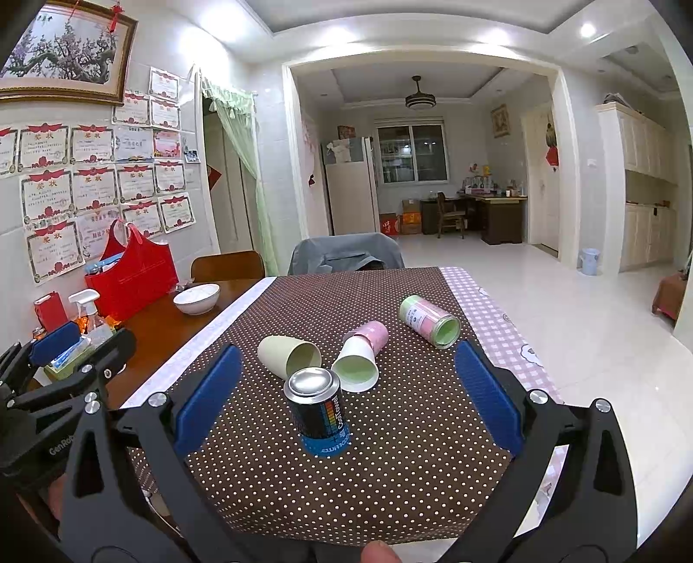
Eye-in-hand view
Q: Point to a cream cup.
A: <287, 354>
Q: What's the distance to the dotted tablecloth near <390, 476> from the camera position?
A: Its depth is about 231mm.
Q: Pixel <177, 93> and pixel <386, 109>: distance?
A: They're about 3947mm apart.
